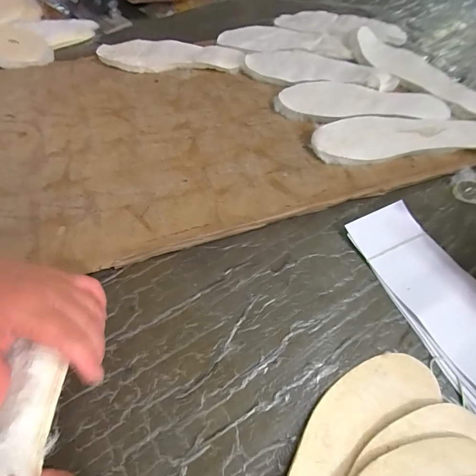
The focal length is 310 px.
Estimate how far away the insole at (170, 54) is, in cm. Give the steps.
Edges: (98, 56), (244, 56)
True span ≈ 28.5 cm
Span in pixels = 244 − 98 = 146 px
Depth = focal length × true span / span in pixels = 310 × 28.5 / 146 = 60.5 cm
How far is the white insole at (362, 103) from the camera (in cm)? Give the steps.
Edges: (273, 102), (443, 102)
True span ≈ 28.2 cm
Span in pixels = 443 − 273 = 170 px
Depth = focal length × true span / span in pixels = 310 × 28.2 / 170 = 51.4 cm
